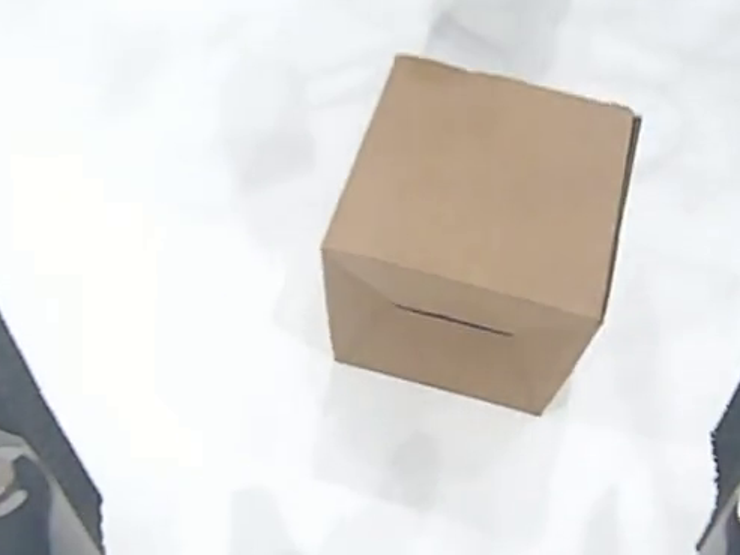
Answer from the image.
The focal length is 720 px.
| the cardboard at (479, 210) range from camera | 21 centimeters |
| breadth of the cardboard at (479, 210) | 8 centimeters |
